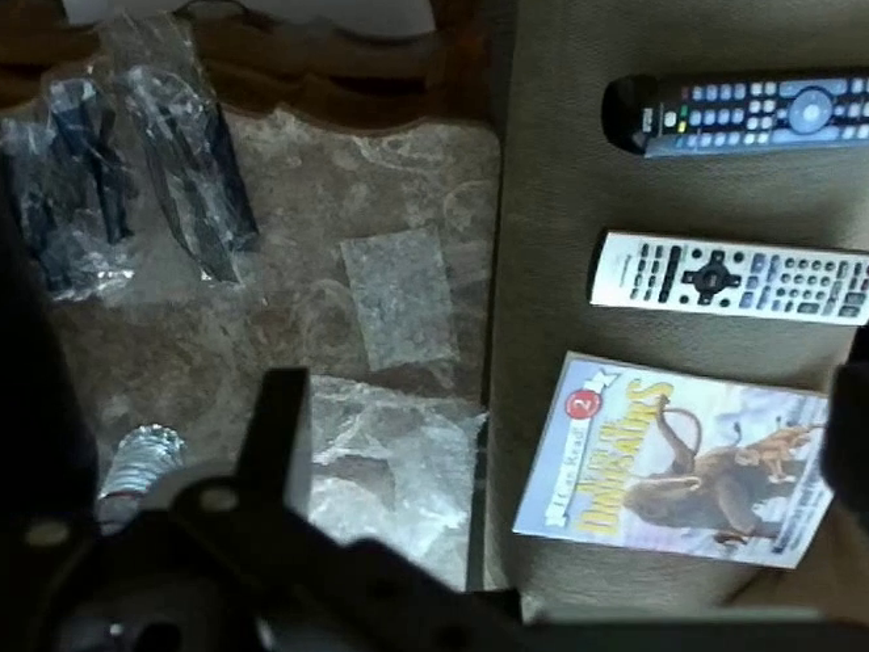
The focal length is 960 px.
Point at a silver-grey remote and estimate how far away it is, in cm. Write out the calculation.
Position in the image: (738, 278)
Endpoints: (735, 316), (742, 242)
Span in pixels = √((742 − 735)² + (316 − 242)²) = 74 px
Real span ≈ 5.0 cm
Depth = focal length × real span / span in pixels = 960 × 5.0 / 74 = 64.9 cm
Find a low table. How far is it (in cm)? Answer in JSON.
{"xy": [284, 179], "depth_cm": 76.4}
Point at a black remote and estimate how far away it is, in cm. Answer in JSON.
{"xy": [789, 110], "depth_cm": 56.1}
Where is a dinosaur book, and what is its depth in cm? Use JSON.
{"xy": [684, 461], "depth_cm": 69.1}
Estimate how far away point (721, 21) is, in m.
0.56
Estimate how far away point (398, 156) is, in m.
0.75
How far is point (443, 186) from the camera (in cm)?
76.3
